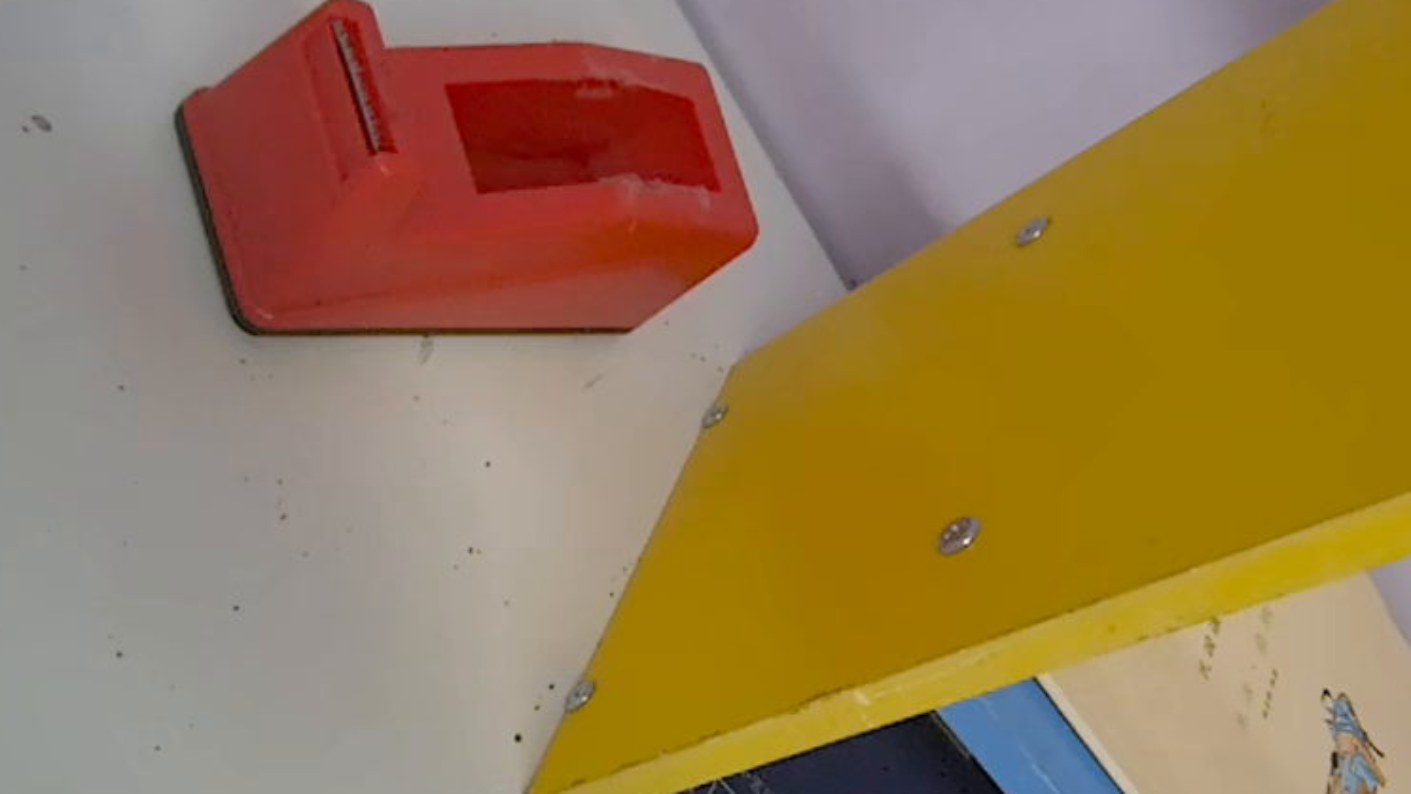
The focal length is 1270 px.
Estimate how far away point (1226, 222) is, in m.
0.302
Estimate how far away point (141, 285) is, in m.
0.326
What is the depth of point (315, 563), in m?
0.337
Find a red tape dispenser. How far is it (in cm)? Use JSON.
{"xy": [472, 220], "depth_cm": 33.5}
